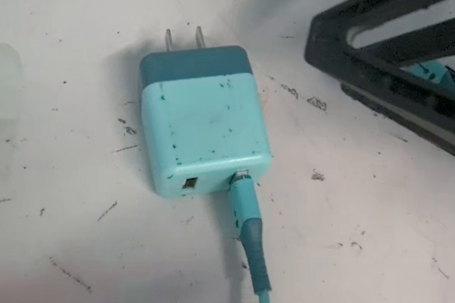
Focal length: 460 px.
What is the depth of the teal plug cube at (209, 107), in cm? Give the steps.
Physical span: about 4.2 cm
Edge pixels: (142, 121), (258, 98)
Span in pixels = sqrt((258 - 142)^2 + (121 - 98)^2) = 118 px
Depth = focal length * physical span / span in pixels = 460 * 4.2 / 118 = 16.4 cm
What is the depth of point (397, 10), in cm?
13.9
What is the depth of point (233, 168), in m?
0.160
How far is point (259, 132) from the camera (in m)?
0.162
